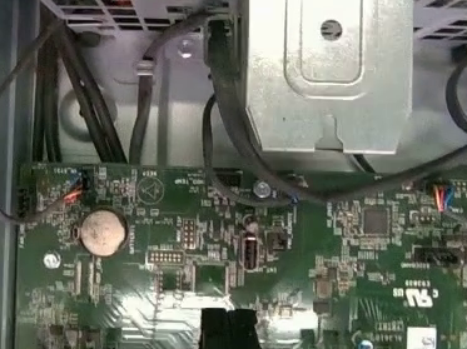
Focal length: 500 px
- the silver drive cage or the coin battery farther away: coin battery
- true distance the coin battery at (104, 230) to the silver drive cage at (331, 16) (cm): 13
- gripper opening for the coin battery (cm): 2
